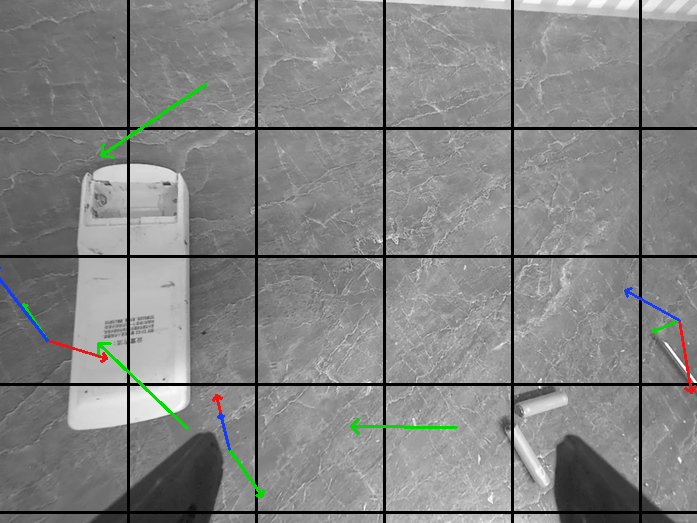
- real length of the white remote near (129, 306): 146 millimetres
